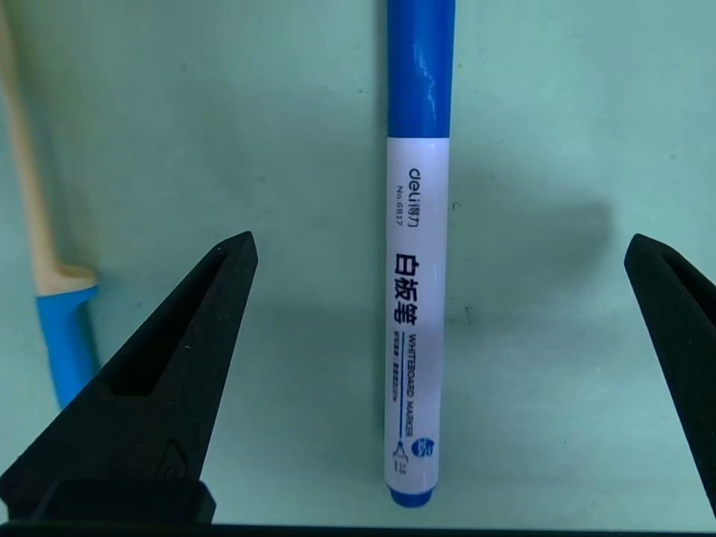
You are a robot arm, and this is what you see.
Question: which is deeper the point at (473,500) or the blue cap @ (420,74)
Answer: the point at (473,500)

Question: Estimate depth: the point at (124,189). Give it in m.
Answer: about 0.142 m

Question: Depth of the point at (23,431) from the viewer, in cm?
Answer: about 16.1 cm

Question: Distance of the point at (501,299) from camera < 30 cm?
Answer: yes

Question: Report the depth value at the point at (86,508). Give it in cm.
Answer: about 6.2 cm

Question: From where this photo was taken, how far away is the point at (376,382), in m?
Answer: about 0.150 m

